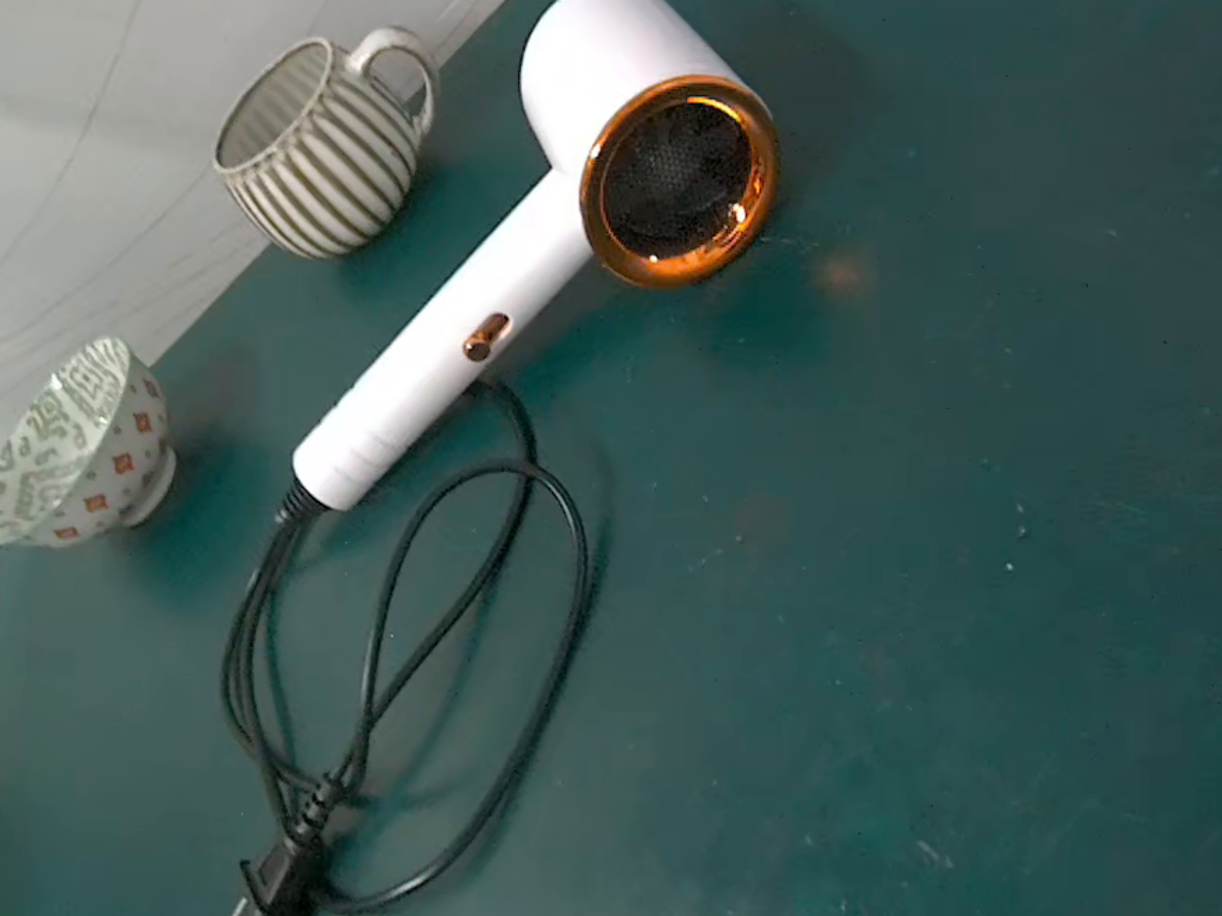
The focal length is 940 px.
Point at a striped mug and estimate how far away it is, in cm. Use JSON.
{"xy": [320, 130], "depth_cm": 49.7}
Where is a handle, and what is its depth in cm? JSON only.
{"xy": [386, 38], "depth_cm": 50.3}
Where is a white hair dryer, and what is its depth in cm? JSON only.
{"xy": [655, 130], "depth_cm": 35.3}
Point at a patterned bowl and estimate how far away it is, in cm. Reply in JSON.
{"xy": [106, 479], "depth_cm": 50.1}
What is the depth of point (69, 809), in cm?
44.5
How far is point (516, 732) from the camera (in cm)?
32.1
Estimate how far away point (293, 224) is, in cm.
52.3
